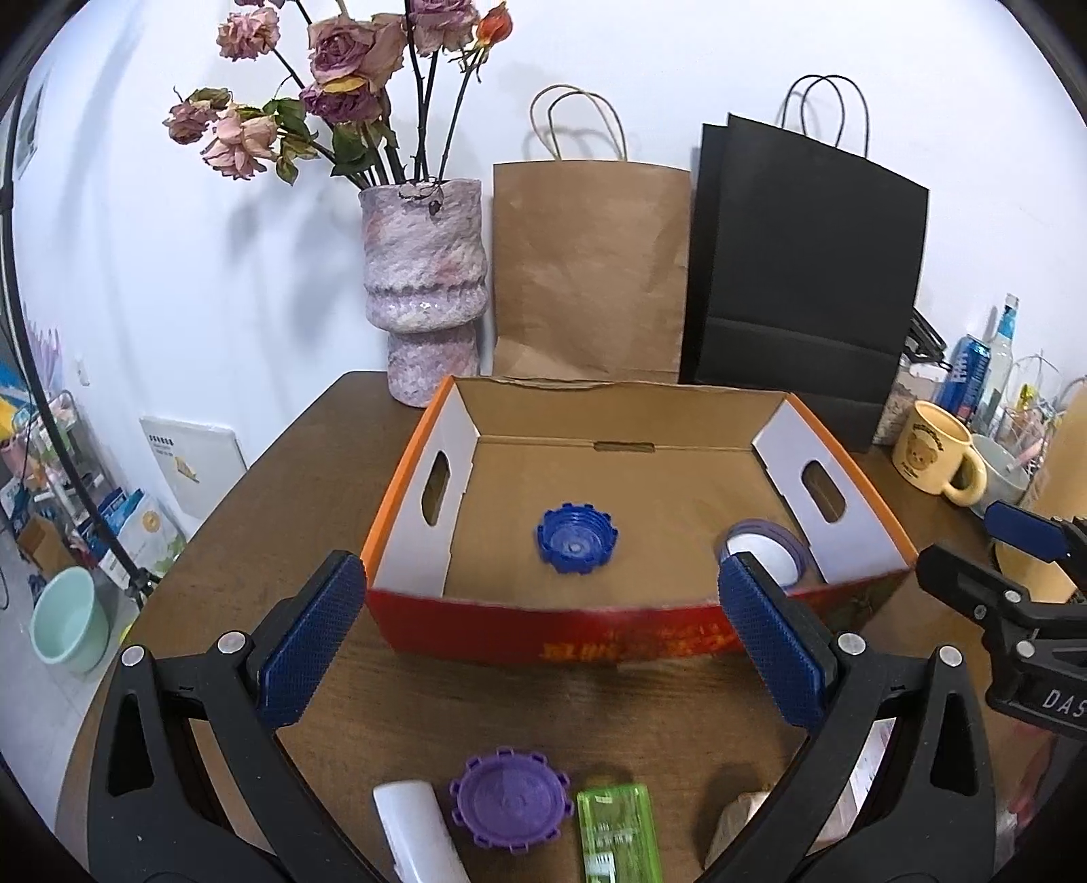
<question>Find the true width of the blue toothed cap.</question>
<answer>5.4 cm</answer>
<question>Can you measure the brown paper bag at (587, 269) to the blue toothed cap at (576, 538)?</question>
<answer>26.1 cm</answer>
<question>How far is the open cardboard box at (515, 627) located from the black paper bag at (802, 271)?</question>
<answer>38.0 cm</answer>
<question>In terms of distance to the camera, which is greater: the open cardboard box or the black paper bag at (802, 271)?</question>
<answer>the black paper bag</answer>
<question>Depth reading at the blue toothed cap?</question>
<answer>27.5 cm</answer>
